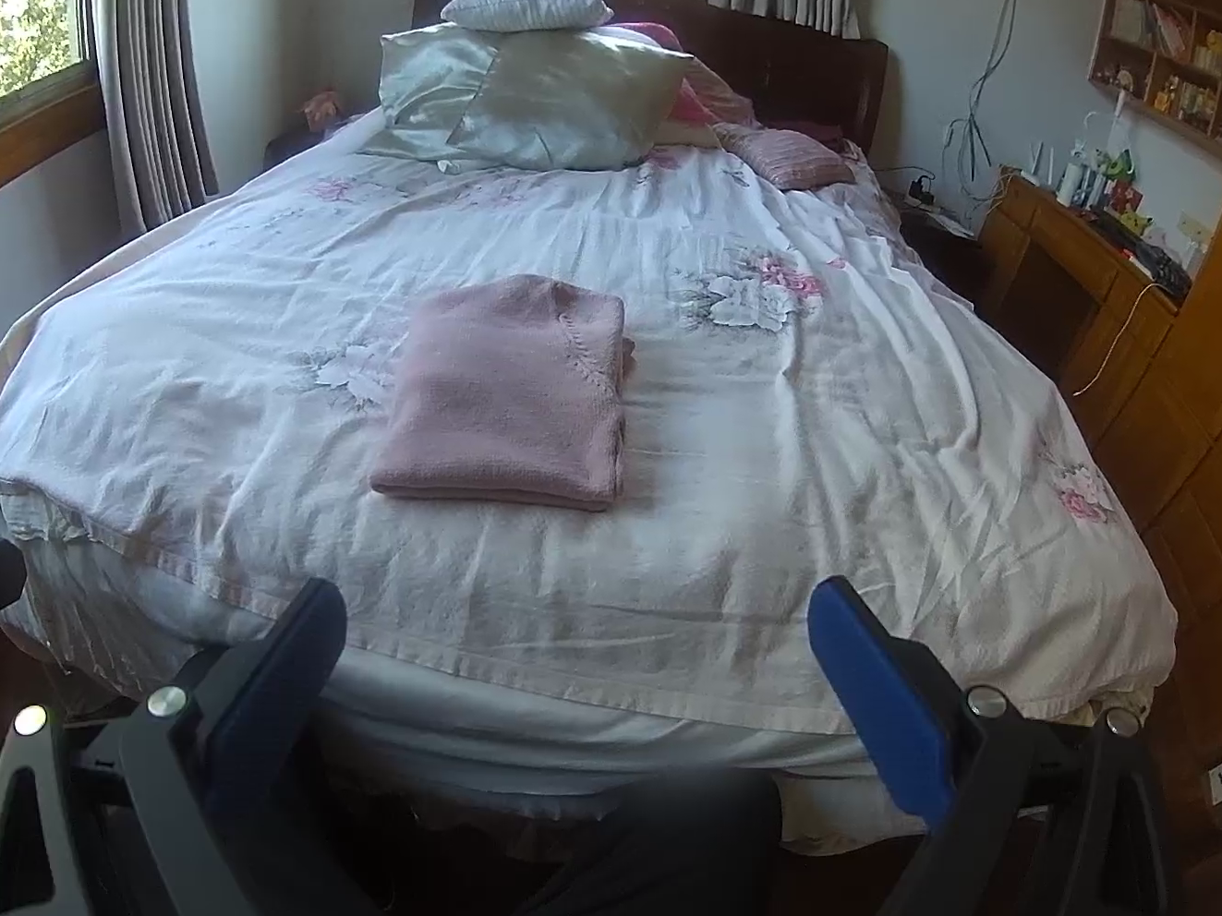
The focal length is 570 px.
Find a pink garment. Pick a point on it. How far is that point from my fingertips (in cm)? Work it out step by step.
Where the fingertips would meet: at (582, 583), depth ≈ 12.9 cm
Pink garment: at (514, 396), depth ≈ 51.2 cm
Forward = object depth − fingertip depth = 51.2 − 12.9 = 38.3 cm
Right of the fingertips ≈ -5.8 cm
Down from the fingertips ≈ -6.4 cm
Distance = √(forward² + right² + down²) = √(38.3² + (-5.8)² + (-6.4)²) = 39.3 cm
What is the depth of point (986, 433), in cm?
59.6
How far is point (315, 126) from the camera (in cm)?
179.6
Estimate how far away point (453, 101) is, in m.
1.140
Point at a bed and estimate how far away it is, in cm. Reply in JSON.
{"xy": [806, 469], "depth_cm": 52.4}
